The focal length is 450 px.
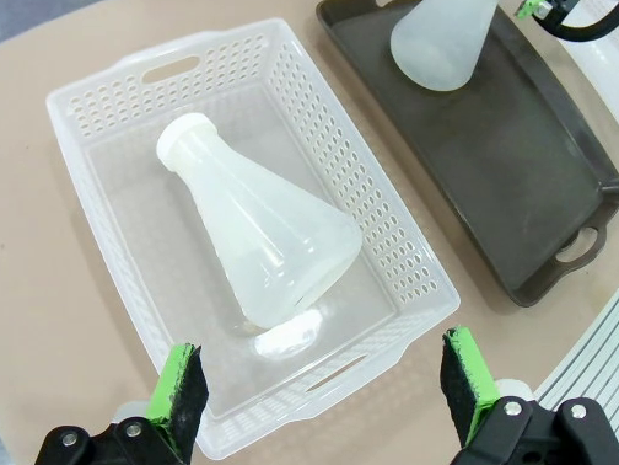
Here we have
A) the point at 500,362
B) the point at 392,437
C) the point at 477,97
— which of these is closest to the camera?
the point at 392,437

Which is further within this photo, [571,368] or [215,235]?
[571,368]

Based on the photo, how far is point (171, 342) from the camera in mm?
332

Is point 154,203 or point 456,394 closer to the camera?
point 456,394

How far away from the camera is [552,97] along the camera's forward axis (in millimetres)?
521

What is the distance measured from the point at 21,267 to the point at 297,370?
9.77 inches

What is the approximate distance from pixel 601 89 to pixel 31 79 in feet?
2.531

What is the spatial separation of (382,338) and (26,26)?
1.695 meters

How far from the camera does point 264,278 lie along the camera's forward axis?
0.295 metres

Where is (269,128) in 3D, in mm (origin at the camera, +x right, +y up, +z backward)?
(-38, 98, -410)

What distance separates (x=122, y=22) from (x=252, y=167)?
0.246 metres

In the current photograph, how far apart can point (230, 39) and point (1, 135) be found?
23.5 cm

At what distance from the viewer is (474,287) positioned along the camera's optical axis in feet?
1.372

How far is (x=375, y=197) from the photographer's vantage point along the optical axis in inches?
13.93

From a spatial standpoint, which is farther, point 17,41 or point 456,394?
point 17,41

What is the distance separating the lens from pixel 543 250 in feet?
1.476

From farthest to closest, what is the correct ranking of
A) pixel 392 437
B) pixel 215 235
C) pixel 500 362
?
pixel 500 362, pixel 392 437, pixel 215 235

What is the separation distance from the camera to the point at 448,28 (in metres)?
0.397

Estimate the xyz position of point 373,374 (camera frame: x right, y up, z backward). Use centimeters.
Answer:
(4.4, -9.6, -28.9)

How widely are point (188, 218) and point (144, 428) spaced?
11.23 inches

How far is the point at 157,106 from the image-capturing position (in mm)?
371

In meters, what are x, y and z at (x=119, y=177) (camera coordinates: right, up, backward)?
(-0.164, 0.047, -0.360)

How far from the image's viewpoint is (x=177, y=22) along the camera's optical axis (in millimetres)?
424
